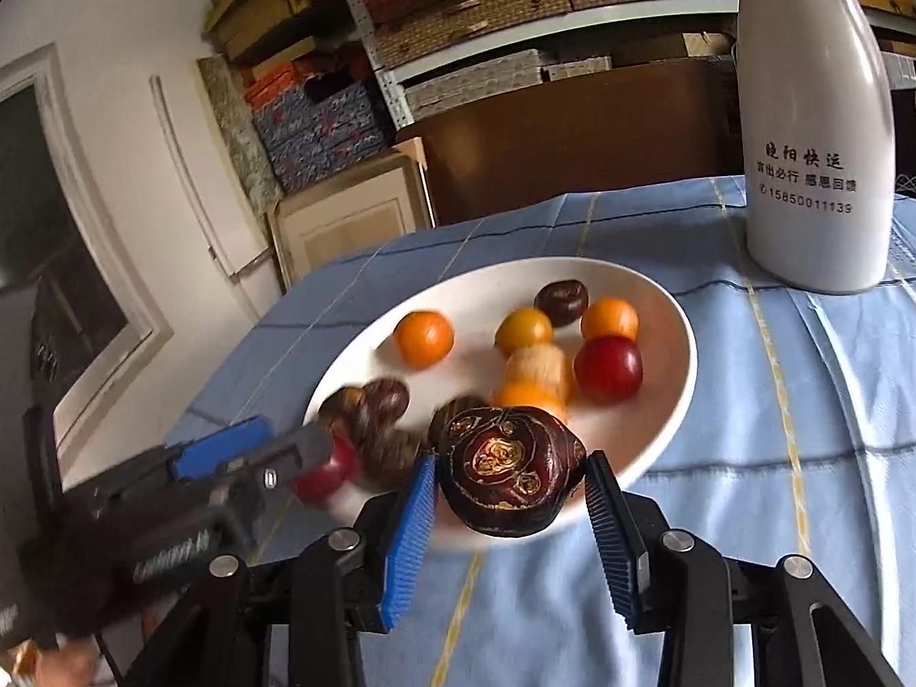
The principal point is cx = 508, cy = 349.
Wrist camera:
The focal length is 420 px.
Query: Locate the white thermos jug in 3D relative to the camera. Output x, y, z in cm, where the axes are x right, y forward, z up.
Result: (20.3, 18.9, 16.1)
